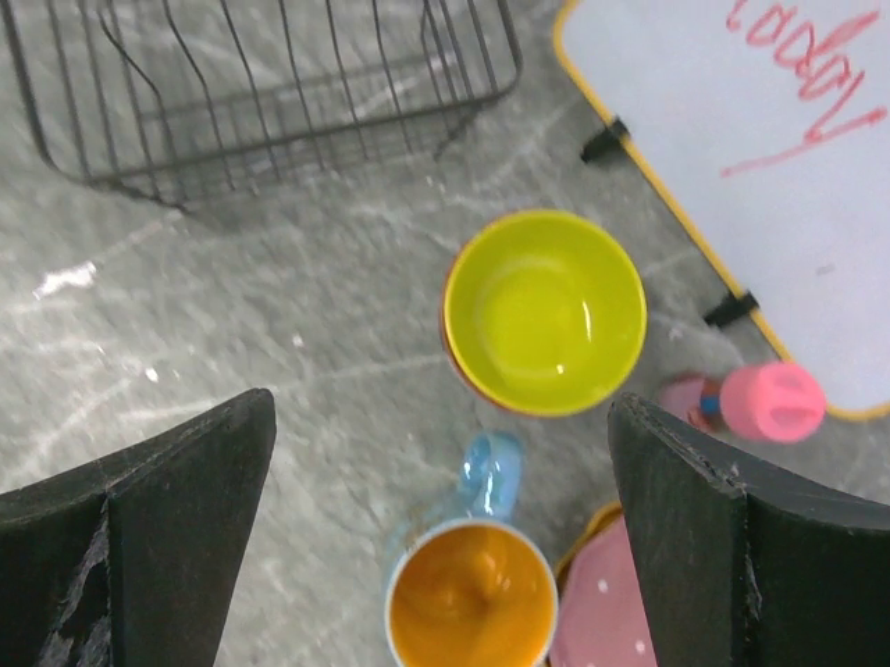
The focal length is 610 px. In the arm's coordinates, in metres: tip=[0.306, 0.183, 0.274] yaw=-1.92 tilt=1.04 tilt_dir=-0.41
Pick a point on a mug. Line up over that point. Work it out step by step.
Mug: at (472, 600)
Spot straight below the gripper: (412, 422)
Gap right in the picture: about 0.040 m
Gap up in the picture: about -0.114 m
Picture right, in the arm's axes = (cos(yaw), sin(yaw)) = (cos(-1.92), sin(-1.92)) = (-0.342, -0.940)
Picture up, in the arm's axes = (-sin(yaw), cos(yaw)) = (0.940, -0.342)
Move = gap right * picture right + gap up * picture up = 0.040 * (-0.342, -0.940) + (-0.114) * (0.940, -0.342) = (-0.121, 0.001) m
New position = tip + move = (0.306, 0.183) + (-0.121, 0.001) = (0.185, 0.184) m
Distance to move = sqrt((-0.121)^2 + 0.001^2) = 0.121 m
Lined up before the move (within 0.02 m)? 0.121 >= 0.02, so no
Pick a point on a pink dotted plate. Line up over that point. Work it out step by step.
Pink dotted plate: at (602, 632)
Spot straight below the gripper: (412, 422)
Gap right in the picture: about 0.122 m
Gap up in the picture: about -0.133 m
Picture right, in the arm's axes = (cos(yaw), sin(yaw)) = (cos(-1.92), sin(-1.92)) = (-0.342, -0.940)
Picture up, in the arm's axes = (-sin(yaw), cos(yaw)) = (0.940, -0.342)
Move = gap right * picture right + gap up * picture up = 0.122 * (-0.342, -0.940) + (-0.133) * (0.940, -0.342) = (-0.167, -0.069) m
New position = tip + move = (0.306, 0.183) + (-0.167, -0.069) = (0.139, 0.114) m
Distance to move = sqrt((-0.167)^2 + (-0.069)^2) = 0.181 m
Lined up before the move (within 0.02 m)? 0.181 >= 0.02, so no
